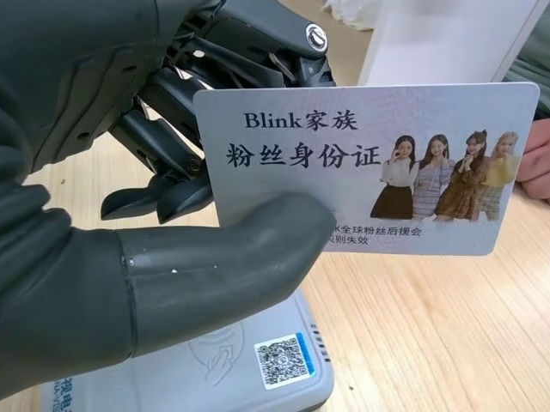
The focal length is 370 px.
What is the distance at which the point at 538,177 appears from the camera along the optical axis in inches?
13.18

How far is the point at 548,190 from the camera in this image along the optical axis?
0.332m

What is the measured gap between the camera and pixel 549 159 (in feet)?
1.065

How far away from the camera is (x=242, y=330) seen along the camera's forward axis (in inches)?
7.68

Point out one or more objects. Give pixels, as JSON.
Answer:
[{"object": "ID card", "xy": [418, 164]}]
